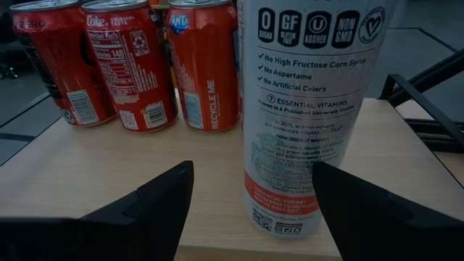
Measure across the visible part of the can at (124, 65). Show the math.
Physical size ~ 5.8 cm
Opposite edges: (101, 70), (166, 58)
Apparent size = sqrt((166 - 101)**2 + (70 - 58)**2) = 66 px
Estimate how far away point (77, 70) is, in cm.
22.5
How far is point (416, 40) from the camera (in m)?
3.492
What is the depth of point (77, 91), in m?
0.236
